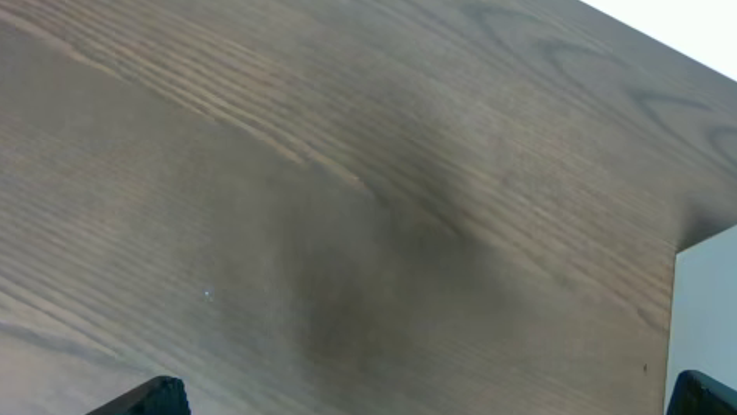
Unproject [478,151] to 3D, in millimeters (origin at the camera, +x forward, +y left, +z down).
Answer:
(445, -98, -50)

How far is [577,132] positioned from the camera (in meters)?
0.475

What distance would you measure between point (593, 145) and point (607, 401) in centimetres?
23.7

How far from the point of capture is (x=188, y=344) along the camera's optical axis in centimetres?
34.0

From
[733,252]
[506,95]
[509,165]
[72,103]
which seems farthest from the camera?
[506,95]

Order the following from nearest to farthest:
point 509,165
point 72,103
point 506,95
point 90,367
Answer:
point 90,367 → point 72,103 → point 509,165 → point 506,95

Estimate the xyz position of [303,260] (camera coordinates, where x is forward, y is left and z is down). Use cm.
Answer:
(37.7, 4.6, 3.9)

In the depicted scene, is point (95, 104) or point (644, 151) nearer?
point (95, 104)

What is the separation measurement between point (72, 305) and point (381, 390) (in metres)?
0.208

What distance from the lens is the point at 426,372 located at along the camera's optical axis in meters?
0.356

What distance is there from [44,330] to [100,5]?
26.8cm

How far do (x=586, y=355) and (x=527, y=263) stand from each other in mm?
85

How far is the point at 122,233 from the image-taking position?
36.4 cm

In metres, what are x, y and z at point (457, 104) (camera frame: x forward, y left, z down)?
(0.464, -0.083, -0.095)

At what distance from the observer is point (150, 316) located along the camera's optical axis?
344 mm

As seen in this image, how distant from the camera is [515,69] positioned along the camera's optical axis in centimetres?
49.6

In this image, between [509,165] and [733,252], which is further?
[509,165]

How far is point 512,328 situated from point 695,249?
0.187 meters

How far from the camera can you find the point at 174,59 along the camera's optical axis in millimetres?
432

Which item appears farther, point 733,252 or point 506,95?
point 506,95

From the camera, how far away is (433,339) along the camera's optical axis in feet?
1.204

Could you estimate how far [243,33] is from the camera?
0.456 m

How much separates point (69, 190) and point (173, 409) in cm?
32.6
